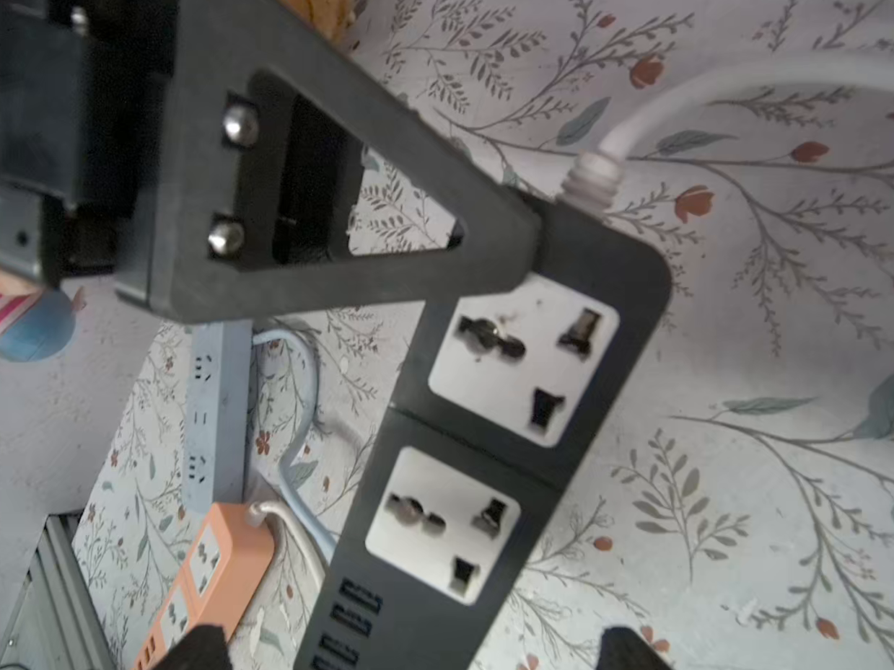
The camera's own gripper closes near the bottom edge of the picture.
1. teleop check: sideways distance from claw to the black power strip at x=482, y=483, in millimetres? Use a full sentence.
Measured left/right from the fingertips, the black power strip at x=482, y=483 sits 17 millimetres to the right.
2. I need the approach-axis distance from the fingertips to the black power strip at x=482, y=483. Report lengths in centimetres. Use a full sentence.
Looking down the gripper's axis, the fingertips are behind the black power strip at x=482, y=483 by 3.8 centimetres.
